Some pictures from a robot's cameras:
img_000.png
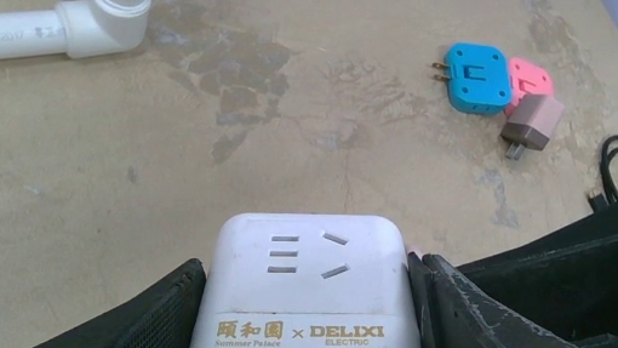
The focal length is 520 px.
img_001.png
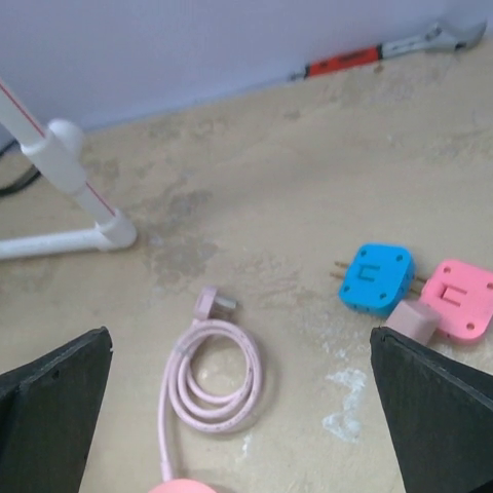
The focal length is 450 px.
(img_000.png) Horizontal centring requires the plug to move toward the left.
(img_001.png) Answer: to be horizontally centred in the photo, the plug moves left.
